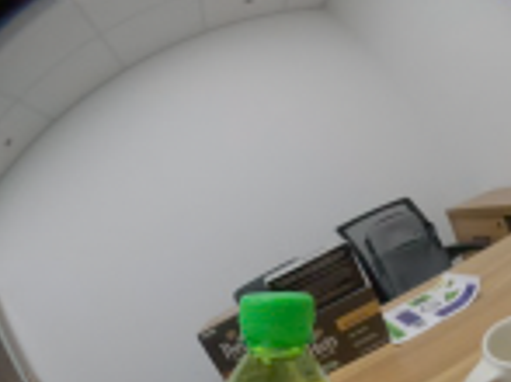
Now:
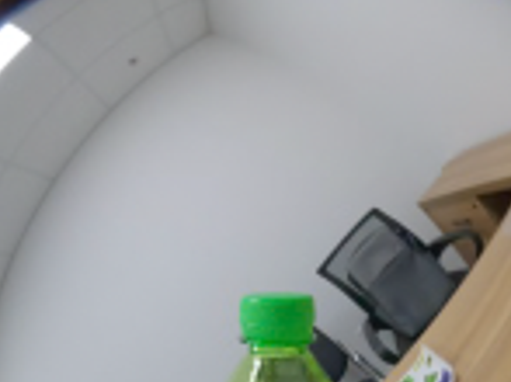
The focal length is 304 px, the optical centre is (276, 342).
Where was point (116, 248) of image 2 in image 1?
[153, 145]
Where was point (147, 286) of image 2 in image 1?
[166, 189]
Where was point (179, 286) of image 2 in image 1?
[196, 199]
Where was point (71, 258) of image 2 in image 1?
[106, 141]
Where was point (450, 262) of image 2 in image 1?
hidden
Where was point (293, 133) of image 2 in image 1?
[357, 114]
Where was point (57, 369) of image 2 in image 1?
[43, 242]
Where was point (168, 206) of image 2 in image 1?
[219, 127]
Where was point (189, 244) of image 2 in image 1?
[223, 166]
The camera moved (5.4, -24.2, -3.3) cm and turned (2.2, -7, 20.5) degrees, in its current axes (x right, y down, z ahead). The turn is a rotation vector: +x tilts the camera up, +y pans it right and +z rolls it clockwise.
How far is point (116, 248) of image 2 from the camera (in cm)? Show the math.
Match in image 1: (153, 145)
Lens distortion: too large to triangulate
Depth by eye ≈ 153.1 cm
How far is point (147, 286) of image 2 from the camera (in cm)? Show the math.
Match in image 1: (166, 189)
Lens distortion: too large to triangulate
Depth by eye ≈ 159.4 cm
